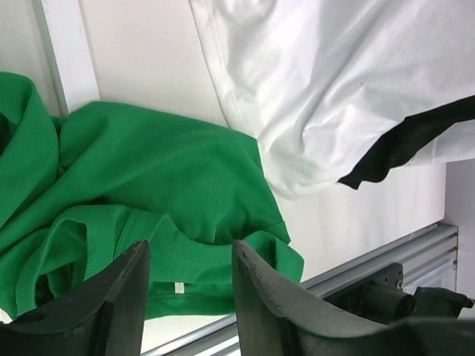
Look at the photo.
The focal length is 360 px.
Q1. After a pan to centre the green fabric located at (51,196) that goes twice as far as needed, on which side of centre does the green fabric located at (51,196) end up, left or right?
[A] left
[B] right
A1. [B]

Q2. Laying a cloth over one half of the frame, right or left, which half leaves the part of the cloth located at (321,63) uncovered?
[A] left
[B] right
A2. [A]

